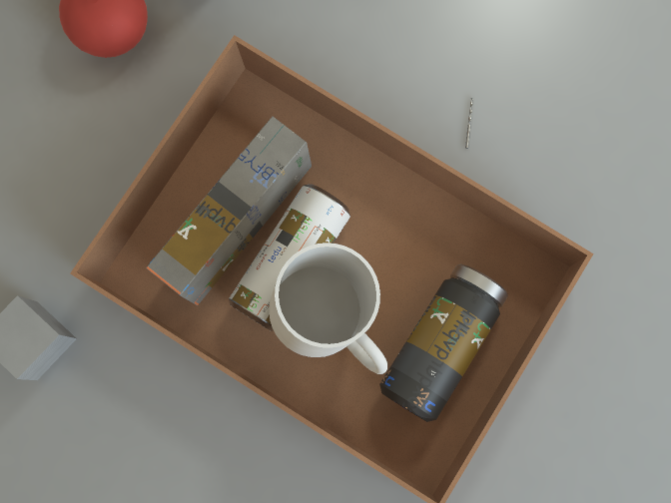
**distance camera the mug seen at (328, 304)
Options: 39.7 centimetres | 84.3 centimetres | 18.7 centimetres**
84.3 centimetres

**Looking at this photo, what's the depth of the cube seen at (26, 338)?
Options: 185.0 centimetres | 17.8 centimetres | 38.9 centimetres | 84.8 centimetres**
84.8 centimetres

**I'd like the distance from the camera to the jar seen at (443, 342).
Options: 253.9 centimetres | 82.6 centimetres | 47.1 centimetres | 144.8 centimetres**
82.6 centimetres

